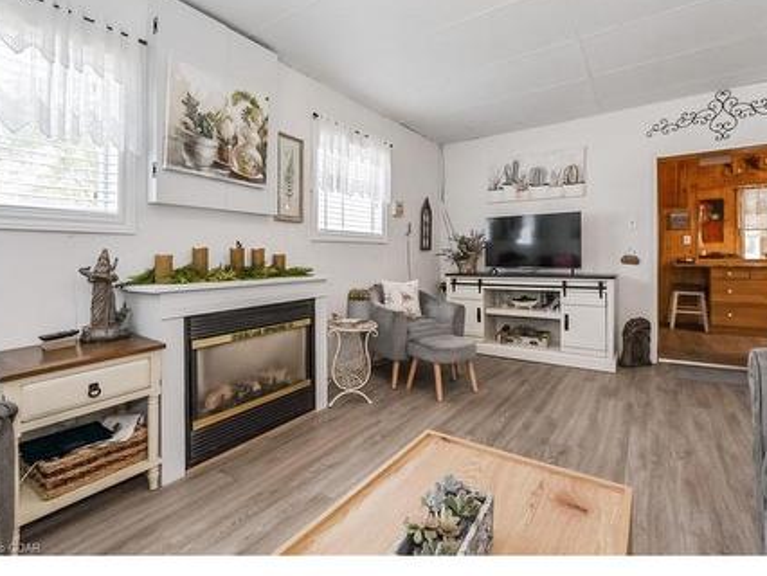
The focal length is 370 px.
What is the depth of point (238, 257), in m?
2.504
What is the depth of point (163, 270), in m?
2.055
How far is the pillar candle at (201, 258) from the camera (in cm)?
227.7
